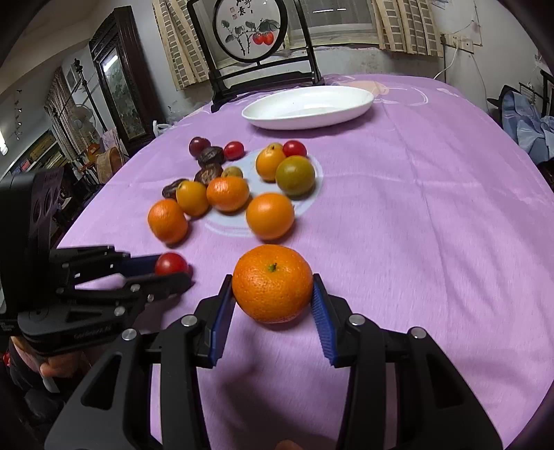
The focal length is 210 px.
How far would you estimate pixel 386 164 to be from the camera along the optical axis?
20.2cm

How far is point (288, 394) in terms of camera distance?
3.39 inches

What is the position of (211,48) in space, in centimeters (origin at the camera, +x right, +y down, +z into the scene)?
(-40.2, -113.6, 96.6)

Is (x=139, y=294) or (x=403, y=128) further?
(x=403, y=128)

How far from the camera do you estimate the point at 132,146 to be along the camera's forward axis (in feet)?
5.041

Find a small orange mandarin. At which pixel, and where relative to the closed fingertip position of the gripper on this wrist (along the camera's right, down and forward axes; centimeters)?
[273,280], offset (-0.2, -1.1, -3.2)

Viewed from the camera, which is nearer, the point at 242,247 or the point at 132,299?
the point at 132,299

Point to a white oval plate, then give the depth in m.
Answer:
[308,104], 0.401 m

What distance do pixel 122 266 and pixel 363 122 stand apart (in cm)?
37.0

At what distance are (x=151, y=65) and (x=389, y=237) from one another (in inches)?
75.13

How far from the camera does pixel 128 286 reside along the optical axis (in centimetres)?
11.4

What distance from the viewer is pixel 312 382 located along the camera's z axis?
88mm

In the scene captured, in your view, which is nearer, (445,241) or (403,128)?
(445,241)

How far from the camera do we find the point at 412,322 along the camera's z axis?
9.5 centimetres

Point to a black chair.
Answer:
[545, 98]

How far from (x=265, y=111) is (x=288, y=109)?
0.160 ft

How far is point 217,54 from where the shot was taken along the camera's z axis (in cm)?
101.3

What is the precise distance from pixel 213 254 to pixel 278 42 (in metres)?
0.577

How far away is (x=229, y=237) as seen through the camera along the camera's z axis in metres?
0.187

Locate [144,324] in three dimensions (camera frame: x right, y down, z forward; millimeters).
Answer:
(-106, 81, 137)
